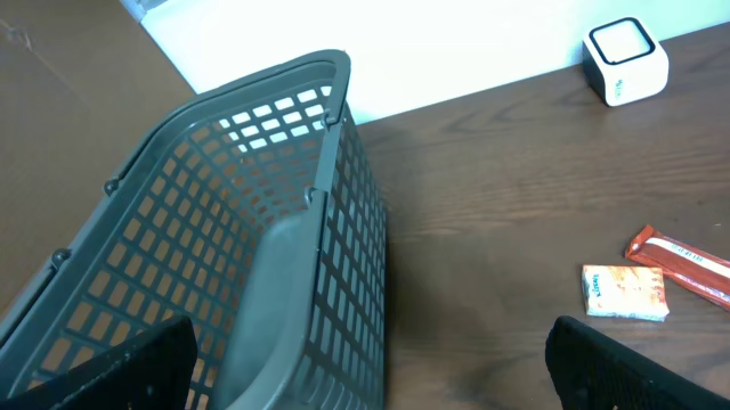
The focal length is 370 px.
Say whether the reddish packet at (692, 268) is less than 90 cm from the pincer tips.
Yes

